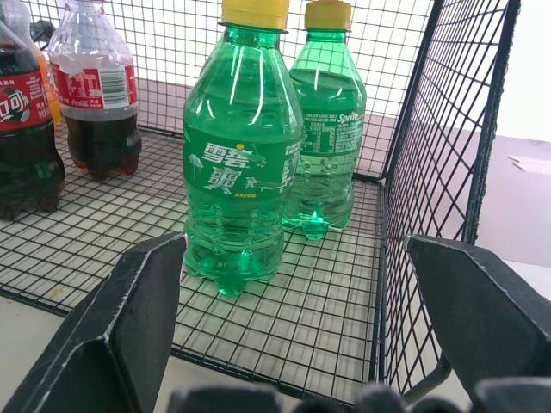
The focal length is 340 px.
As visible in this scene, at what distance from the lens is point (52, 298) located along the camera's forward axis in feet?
0.628

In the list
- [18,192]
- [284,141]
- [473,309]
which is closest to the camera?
[473,309]

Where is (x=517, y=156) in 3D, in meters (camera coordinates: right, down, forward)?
(0.391, -0.082, 0.538)

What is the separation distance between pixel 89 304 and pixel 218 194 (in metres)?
0.117

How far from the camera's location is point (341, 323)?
0.675ft

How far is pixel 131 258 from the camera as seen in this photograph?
0.243ft

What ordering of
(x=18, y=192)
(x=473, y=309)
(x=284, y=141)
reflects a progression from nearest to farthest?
1. (x=473, y=309)
2. (x=284, y=141)
3. (x=18, y=192)

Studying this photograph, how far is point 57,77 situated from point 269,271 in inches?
8.71

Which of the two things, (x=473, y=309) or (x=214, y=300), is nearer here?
(x=473, y=309)

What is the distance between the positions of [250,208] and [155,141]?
0.266 meters

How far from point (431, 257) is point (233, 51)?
0.125 m

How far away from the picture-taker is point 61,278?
20.6 cm

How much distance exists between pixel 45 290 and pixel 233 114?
0.494ft

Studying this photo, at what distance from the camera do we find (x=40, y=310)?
18.5 cm

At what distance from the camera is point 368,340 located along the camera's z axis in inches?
7.69

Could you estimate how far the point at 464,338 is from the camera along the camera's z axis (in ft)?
0.248

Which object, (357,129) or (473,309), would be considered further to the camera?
(357,129)

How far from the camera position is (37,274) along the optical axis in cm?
20.6

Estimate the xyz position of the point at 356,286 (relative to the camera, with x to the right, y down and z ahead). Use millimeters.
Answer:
(59, 55, 237)

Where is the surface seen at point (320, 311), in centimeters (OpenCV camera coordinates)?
(3.0, 6.5, 21.2)

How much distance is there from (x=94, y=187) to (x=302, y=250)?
0.196 meters

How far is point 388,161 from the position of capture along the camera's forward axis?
0.378 m

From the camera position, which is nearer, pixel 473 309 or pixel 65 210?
pixel 473 309
